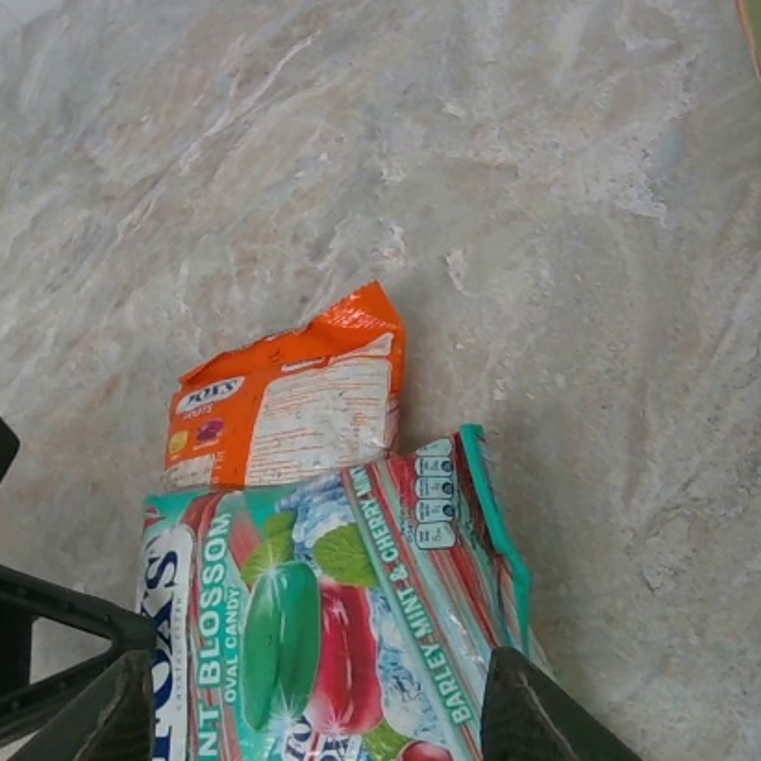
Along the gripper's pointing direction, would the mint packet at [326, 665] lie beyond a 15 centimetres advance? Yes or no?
no
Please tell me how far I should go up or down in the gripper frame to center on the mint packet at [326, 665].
8.5 centimetres down
